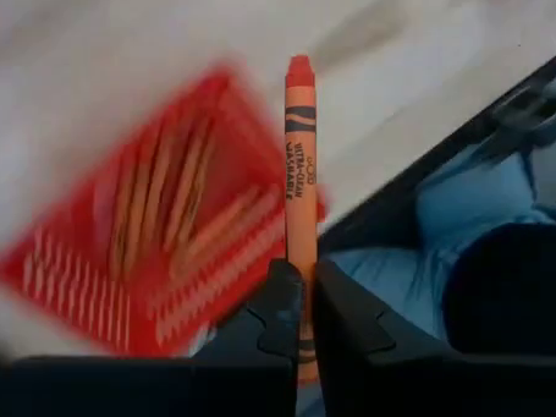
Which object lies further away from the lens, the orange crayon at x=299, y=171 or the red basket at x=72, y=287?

The red basket.

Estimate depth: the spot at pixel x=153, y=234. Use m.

0.259 m.

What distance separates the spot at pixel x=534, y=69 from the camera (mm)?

367 mm.

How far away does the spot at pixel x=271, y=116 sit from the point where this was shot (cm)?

27.2 cm.

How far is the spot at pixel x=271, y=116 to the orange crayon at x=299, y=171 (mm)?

181 mm.

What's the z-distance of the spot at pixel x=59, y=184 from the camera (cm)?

22.8 cm.

